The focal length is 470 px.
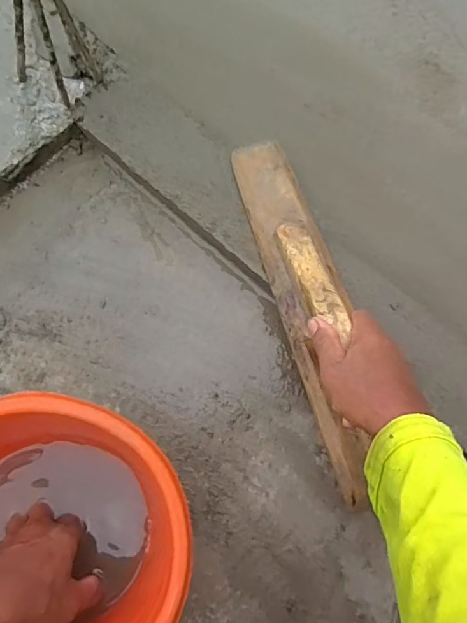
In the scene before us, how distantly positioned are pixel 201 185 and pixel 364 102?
0.803 ft

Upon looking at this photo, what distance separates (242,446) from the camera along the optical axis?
499 mm

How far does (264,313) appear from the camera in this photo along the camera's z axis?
1.736 ft

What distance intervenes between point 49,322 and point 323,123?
407 mm

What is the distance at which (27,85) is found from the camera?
0.560 m

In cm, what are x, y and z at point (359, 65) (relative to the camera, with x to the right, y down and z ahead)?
(16.1, -31.6, 60.7)

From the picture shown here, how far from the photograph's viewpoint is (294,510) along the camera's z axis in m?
0.484

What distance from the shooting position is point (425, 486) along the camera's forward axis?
0.306 metres

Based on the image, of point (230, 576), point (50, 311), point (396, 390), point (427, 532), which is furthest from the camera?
point (50, 311)

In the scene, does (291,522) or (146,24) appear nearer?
(291,522)

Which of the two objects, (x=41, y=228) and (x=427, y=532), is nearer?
(x=427, y=532)

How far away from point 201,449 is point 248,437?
51 millimetres

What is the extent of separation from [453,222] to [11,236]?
52.1cm

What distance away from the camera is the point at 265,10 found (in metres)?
0.630

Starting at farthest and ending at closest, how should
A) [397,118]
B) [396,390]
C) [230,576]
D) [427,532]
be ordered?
[397,118], [230,576], [396,390], [427,532]

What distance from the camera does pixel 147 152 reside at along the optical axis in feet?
1.763

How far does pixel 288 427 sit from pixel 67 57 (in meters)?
0.492

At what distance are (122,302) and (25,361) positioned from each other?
0.122 meters

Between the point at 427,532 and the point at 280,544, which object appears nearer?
the point at 427,532

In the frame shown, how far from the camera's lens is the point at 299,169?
1.855 feet

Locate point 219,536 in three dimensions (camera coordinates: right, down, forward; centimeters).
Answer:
(-1.4, 23.0, 47.8)

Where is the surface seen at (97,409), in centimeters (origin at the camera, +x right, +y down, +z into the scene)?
(-10.3, 7.4, 35.5)

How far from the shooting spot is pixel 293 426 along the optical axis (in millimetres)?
504
